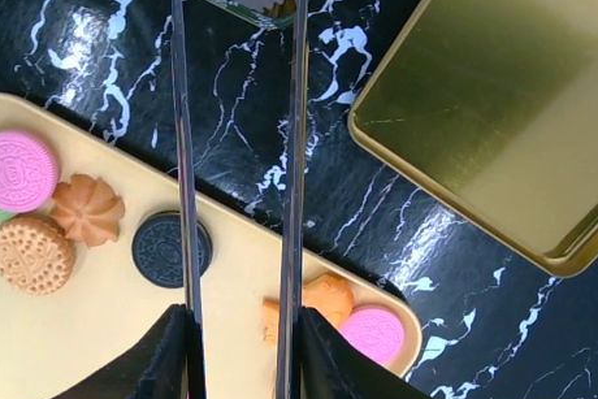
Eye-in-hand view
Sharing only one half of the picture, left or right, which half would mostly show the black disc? left
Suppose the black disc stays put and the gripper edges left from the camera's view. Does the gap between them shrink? yes
